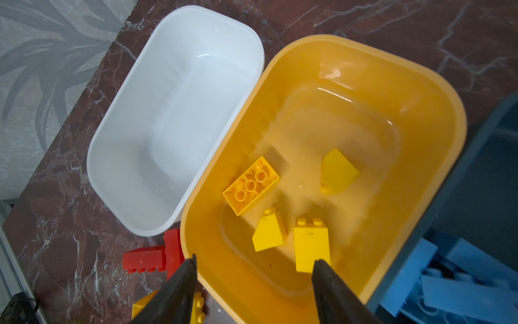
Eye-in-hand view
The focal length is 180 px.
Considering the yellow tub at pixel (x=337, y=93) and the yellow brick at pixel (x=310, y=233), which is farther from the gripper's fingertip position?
the yellow tub

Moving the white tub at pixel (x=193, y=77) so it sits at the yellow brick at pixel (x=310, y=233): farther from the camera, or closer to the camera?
closer

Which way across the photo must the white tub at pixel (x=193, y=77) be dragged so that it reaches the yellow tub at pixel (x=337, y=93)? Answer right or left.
right

